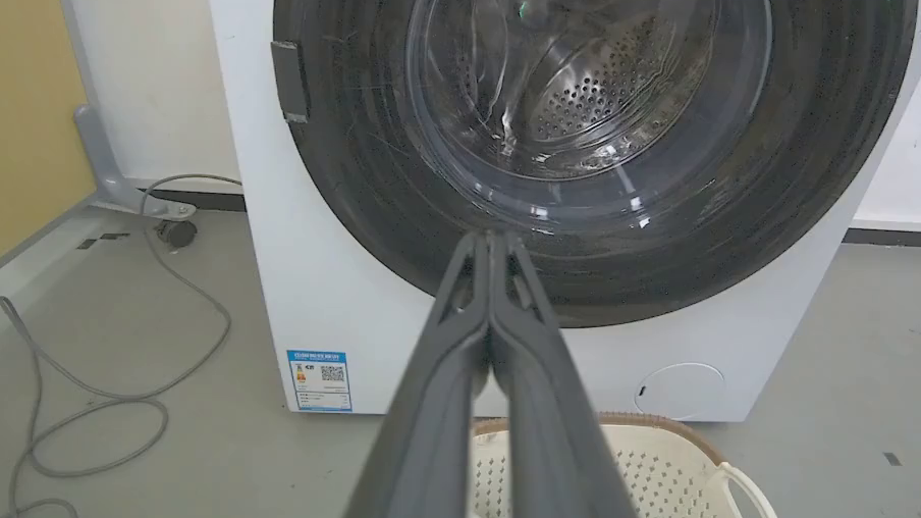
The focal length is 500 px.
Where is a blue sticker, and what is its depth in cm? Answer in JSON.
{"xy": [322, 380], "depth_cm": 60.6}
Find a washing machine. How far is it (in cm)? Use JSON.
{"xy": [584, 54], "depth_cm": 45.7}
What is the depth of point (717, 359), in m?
0.606
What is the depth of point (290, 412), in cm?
67.4
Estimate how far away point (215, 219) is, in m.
1.058
